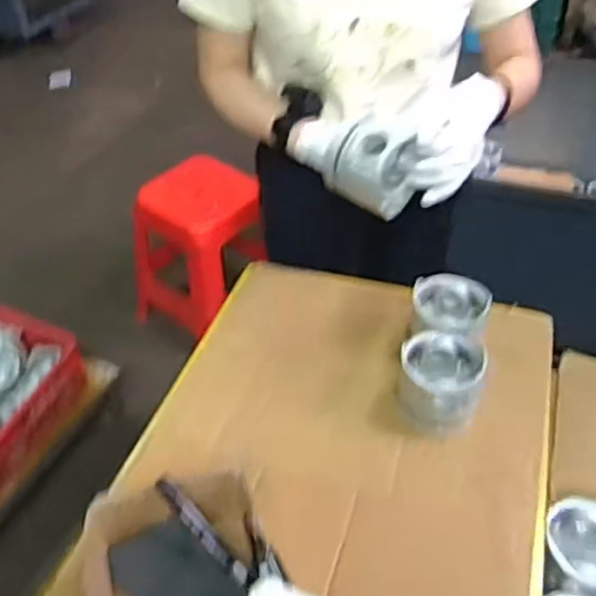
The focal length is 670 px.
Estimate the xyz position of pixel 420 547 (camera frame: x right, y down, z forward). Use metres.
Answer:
(0.140, 0.282, 0.775)

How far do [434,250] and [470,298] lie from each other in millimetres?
368

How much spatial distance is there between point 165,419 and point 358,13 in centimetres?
58.8

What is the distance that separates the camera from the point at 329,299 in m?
1.031

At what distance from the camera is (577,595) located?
732mm

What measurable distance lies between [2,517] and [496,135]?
1.677m

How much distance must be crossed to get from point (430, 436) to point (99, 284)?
2.141 meters

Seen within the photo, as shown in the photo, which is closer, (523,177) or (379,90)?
(379,90)

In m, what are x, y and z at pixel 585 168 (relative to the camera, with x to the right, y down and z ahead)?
(0.879, -0.399, 2.028)

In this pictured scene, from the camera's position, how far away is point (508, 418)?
0.855m

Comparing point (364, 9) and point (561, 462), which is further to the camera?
point (561, 462)

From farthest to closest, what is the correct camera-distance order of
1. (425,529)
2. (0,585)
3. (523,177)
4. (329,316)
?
(523,177) → (0,585) → (329,316) → (425,529)

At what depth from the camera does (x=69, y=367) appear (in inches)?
64.61

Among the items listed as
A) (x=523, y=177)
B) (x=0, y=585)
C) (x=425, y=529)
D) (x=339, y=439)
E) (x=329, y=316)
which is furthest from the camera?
(x=523, y=177)

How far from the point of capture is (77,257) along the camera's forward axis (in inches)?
108.50

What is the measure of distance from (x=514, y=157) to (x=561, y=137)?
0.481 ft

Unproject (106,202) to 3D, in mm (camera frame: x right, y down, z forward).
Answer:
(-812, -411, 2848)

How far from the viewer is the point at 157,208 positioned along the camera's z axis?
183.1cm

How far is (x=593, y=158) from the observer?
199.7cm

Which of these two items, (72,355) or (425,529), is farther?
(72,355)

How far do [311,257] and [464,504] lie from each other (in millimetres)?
453

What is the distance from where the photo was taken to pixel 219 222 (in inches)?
70.33

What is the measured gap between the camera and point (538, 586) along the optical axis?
713 mm
